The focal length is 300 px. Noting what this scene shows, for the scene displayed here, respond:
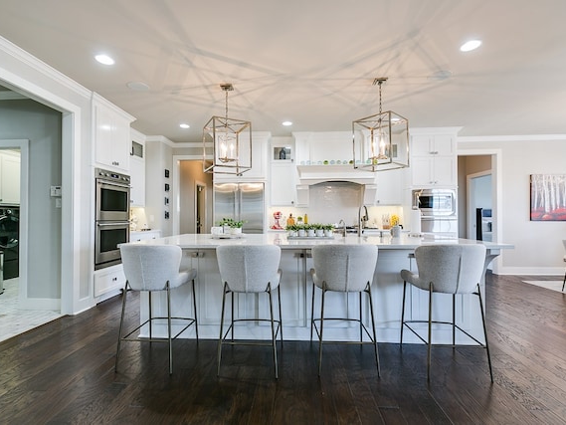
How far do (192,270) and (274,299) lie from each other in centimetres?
78

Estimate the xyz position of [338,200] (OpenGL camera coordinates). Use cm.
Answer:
(111, 24, -598)

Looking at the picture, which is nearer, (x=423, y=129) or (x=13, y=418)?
(x=13, y=418)

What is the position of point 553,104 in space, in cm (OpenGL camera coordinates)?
(373, 150, -420)

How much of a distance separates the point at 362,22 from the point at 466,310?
101 inches

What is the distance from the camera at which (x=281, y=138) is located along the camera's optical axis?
5.74 meters

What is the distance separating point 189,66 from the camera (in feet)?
9.80

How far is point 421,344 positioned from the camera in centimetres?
265

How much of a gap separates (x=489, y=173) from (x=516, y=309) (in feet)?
12.7

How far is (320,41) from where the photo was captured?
2593mm

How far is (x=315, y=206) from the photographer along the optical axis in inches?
236

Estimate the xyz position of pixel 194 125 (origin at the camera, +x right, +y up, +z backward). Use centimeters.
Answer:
(-149, 145, -496)

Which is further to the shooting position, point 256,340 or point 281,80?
point 281,80

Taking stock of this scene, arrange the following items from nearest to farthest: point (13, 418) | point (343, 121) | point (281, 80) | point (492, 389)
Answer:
point (13, 418) < point (492, 389) < point (281, 80) < point (343, 121)

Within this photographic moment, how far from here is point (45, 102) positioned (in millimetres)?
3060

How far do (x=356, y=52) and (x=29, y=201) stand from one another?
4.06 meters

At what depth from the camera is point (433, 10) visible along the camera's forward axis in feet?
7.30

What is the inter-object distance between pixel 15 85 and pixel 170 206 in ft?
10.8

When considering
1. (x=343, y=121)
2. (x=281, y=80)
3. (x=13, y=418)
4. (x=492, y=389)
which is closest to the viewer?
(x=13, y=418)

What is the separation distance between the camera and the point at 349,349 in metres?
2.56

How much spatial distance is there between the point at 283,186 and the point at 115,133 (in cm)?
290

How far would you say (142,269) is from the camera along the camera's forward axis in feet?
7.15

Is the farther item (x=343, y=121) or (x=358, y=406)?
(x=343, y=121)
